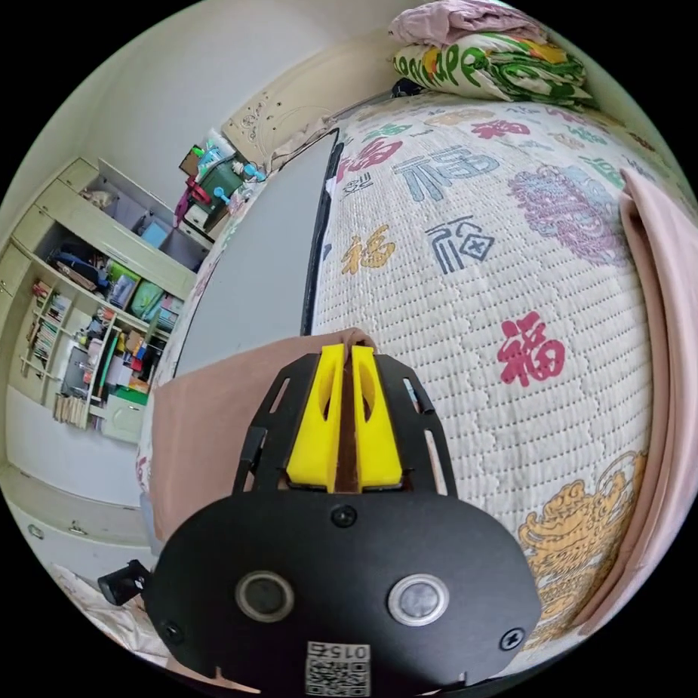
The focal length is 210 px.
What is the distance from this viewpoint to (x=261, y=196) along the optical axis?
0.906 meters

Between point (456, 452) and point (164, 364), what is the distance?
1.092 metres

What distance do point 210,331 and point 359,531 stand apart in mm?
536

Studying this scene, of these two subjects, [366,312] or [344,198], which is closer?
[366,312]

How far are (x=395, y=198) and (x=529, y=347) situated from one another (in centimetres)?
29.1

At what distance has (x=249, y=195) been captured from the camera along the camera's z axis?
1.293 metres

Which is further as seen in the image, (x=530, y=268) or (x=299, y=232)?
(x=299, y=232)

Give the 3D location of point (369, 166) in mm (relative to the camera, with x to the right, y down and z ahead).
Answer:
(48, -429, 393)

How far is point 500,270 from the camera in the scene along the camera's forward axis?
0.550 ft

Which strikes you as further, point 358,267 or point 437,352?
point 358,267

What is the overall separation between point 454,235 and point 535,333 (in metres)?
0.142

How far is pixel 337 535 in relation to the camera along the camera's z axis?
0.039 meters

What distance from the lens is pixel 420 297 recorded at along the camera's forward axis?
205mm

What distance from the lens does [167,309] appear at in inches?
90.25

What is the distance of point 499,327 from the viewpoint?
154 mm

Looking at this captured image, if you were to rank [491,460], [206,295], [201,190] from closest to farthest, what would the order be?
[491,460] < [206,295] < [201,190]

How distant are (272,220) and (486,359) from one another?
63.3 cm

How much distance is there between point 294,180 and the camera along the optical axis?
25.23 inches

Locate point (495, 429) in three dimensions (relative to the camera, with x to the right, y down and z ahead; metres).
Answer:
(0.110, 0.060, 0.131)

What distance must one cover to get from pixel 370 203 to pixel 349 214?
0.041 metres

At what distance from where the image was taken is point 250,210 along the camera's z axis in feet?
2.854

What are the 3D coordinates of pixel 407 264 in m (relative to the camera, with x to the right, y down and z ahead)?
(0.067, -0.096, 0.226)

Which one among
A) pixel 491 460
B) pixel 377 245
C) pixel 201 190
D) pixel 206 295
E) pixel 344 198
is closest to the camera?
pixel 491 460
